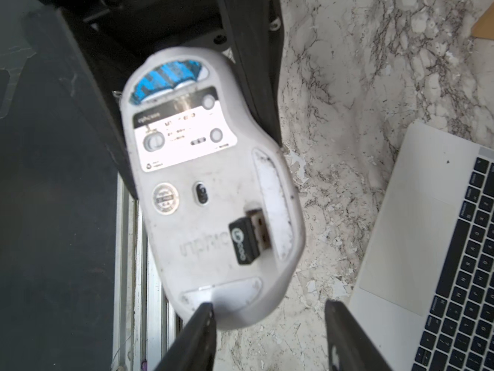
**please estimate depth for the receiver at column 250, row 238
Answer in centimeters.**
8.5 centimeters

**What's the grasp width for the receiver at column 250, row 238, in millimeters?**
14 millimeters

